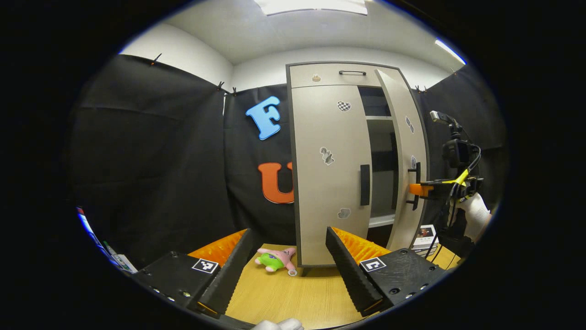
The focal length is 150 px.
Say which is more distant from the camera: the point at (360, 106) or the point at (392, 144). Reply in plain English.
Answer:
The more distant is the point at (392, 144).
Guess how far the point at (223, 145) is from the lens. Reply in plain English.
Answer:
The depth is 39.6 inches.
How distant is the point at (392, 144) from the point at (276, 256)? Reply in plain English.
Answer:
Somewhere around 35.2 inches.
What's nearer the camera in this picture, the point at (318, 140) or the point at (263, 253)? Reply in plain English.
Answer:
The point at (318, 140).
